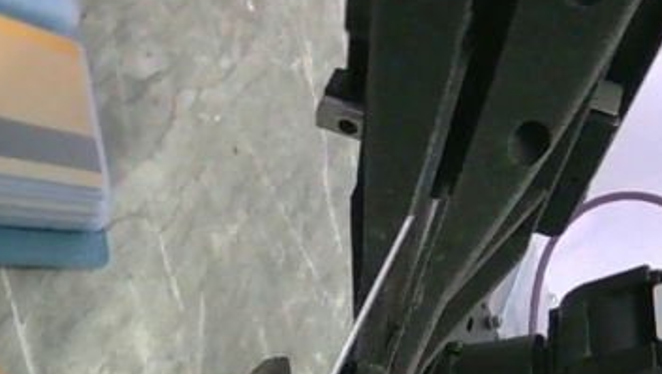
pixel (602, 49) observed depth (cm) = 15.7
viewer distance to pixel (429, 81) (cm) = 16.9
closer: pixel (386, 138) or pixel (194, 309) = pixel (386, 138)
